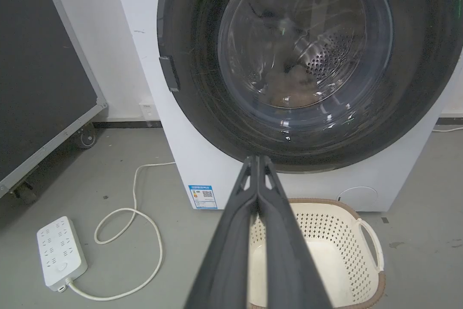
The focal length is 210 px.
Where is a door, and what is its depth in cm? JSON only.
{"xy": [202, 107], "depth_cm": 42.1}
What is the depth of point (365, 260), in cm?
44.9
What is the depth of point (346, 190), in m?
0.590
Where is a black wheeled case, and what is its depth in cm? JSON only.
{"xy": [34, 86], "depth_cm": 73.4}
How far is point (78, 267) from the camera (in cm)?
55.4
